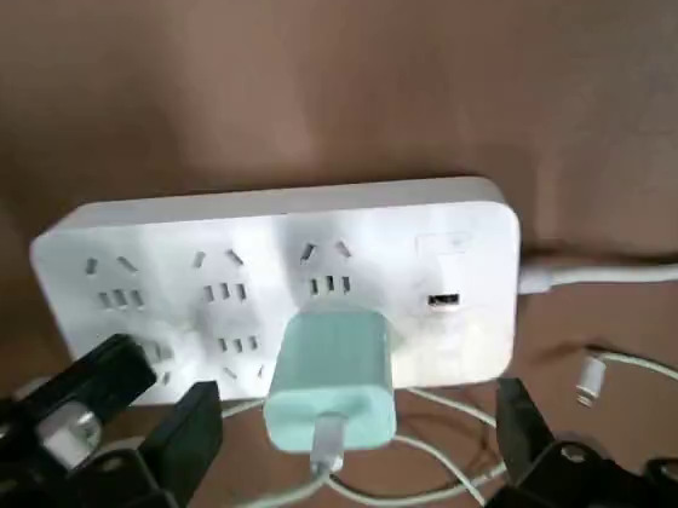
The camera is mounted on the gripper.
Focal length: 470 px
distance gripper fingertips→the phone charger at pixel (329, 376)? 0.4 inches.
